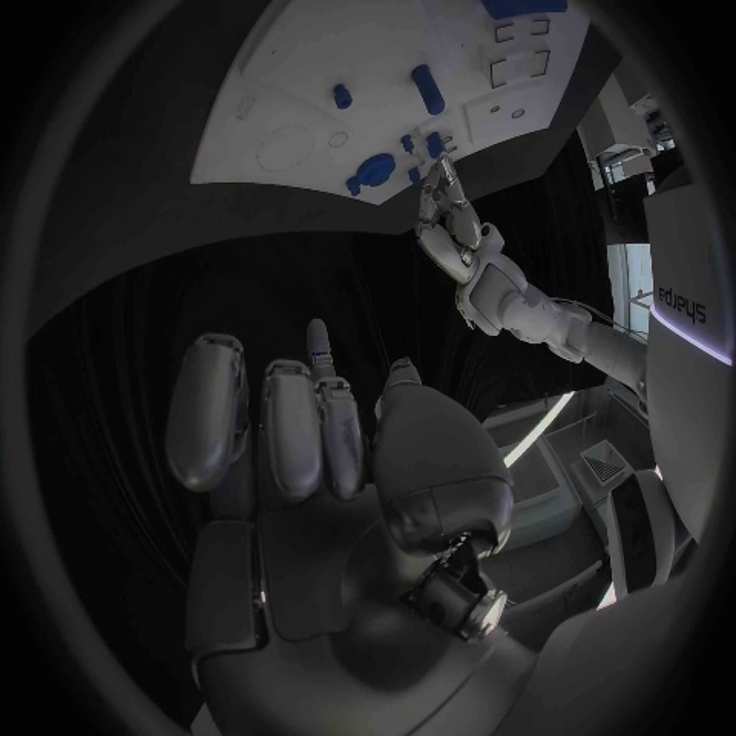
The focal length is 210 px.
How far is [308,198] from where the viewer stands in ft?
0.931

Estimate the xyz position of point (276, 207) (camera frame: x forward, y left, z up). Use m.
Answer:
(0.264, 0.134, 0.198)

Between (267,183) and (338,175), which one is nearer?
(267,183)

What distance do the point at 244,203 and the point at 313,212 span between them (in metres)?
0.150

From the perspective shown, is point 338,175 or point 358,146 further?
point 338,175

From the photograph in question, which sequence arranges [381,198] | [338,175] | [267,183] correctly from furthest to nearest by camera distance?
[381,198], [338,175], [267,183]

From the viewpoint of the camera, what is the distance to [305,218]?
1.132ft

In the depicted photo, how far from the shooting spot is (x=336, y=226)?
44.8 cm

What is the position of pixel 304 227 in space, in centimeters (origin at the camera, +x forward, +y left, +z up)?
(38.0, 12.3, 23.4)

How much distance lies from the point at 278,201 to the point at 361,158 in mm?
129

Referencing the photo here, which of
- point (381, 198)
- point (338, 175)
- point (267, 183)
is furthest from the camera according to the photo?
point (381, 198)

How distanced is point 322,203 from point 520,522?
8.022ft

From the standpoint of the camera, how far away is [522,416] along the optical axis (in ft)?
6.517

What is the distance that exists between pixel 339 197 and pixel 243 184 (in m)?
0.187

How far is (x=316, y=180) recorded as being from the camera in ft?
0.786

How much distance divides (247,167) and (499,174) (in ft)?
2.012

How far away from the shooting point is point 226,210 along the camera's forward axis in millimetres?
203

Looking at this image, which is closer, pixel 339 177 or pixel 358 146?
pixel 358 146

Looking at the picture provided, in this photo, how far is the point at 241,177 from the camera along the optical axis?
6.40 inches

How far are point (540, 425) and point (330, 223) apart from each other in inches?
67.21

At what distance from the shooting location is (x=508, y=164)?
34.3 centimetres

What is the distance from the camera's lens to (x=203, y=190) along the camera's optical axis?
14.8 centimetres

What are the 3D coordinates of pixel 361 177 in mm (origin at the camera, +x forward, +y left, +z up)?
(257, 4, 228)
